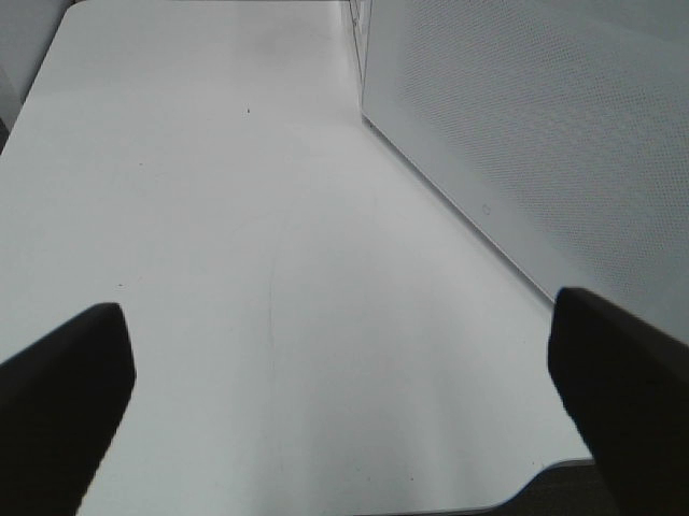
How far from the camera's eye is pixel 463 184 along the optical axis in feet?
1.440

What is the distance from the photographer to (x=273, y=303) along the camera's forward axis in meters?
0.398

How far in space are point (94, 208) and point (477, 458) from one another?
0.358 metres

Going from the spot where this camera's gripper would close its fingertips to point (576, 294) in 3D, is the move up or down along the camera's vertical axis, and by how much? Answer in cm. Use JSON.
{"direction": "up", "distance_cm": 1.9}

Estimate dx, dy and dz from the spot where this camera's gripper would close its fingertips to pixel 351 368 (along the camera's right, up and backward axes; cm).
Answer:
(0.6, -6.0, -24.5)

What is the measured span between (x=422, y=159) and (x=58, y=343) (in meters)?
0.409

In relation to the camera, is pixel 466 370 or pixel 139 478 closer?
pixel 139 478

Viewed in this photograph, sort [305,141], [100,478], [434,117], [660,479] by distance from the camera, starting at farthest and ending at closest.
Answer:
1. [305,141]
2. [434,117]
3. [100,478]
4. [660,479]

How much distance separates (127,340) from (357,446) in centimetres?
24.5

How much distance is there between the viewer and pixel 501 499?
1.039 feet

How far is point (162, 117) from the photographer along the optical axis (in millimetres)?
537

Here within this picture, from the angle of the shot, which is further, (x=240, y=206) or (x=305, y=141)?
(x=305, y=141)

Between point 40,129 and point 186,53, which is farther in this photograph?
point 186,53

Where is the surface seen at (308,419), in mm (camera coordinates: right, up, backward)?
(-22, -119, -342)

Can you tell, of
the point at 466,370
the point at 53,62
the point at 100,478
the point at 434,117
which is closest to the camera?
the point at 100,478

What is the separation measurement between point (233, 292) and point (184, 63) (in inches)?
12.60

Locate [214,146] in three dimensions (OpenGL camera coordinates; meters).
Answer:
(-0.122, 0.084, -0.510)

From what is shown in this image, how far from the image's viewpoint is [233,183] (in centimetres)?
47.9

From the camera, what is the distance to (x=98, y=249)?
1.397 ft

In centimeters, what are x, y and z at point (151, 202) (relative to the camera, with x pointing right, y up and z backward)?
(-16.5, 2.8, -46.0)

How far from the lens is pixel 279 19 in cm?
66.5

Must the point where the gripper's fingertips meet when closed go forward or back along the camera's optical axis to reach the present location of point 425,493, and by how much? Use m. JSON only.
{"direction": "forward", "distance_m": 0.196}

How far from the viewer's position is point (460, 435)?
0.339m

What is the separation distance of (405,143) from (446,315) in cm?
17.3

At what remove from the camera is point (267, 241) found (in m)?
0.436

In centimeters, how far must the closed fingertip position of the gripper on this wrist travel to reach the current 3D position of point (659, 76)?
23.3

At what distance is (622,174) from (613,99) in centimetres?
4.2
